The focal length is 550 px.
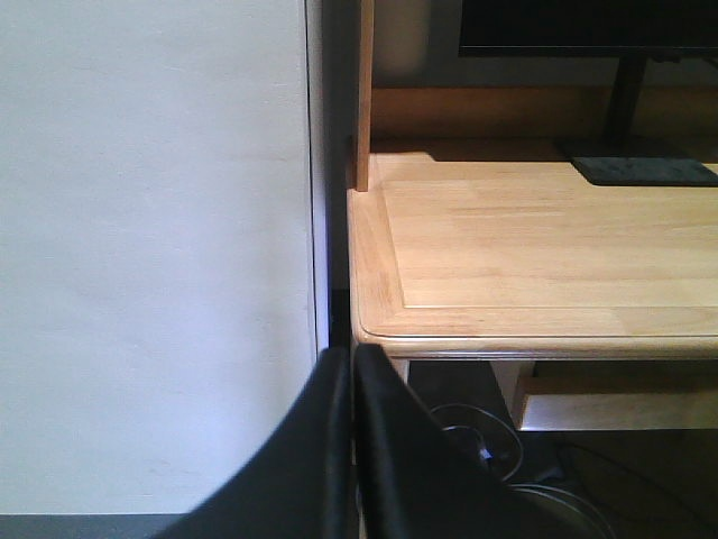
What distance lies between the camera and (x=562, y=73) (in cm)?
90.1

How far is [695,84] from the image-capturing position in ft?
2.95

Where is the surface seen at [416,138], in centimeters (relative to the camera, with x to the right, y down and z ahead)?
(11.4, -17.4, 90.6)

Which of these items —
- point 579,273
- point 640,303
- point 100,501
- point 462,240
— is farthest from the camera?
point 100,501

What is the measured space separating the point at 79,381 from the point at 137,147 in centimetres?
39.9

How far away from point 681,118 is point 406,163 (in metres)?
0.47

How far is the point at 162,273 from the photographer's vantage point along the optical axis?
76.2 centimetres

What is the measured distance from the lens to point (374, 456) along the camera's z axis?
0.263ft

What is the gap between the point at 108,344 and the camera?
81.8 centimetres

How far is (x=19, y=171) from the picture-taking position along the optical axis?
2.249 ft

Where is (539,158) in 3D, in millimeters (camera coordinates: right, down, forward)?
(283, -127, 824)

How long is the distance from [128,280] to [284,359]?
251 mm

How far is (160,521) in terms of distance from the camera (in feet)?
3.28

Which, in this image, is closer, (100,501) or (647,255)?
(647,255)

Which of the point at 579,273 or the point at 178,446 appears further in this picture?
the point at 178,446

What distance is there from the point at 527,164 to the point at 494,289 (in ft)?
1.13

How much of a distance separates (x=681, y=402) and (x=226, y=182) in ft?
1.77

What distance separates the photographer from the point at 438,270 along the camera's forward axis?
0.55 metres

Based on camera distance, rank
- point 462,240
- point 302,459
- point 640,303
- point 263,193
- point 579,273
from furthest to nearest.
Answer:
point 263,193
point 462,240
point 579,273
point 640,303
point 302,459

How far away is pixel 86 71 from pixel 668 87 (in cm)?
83.5

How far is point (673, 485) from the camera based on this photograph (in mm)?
1088

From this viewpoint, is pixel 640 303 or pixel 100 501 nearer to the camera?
pixel 640 303

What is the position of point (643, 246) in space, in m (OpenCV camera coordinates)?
(0.313, 0.001, 0.593)
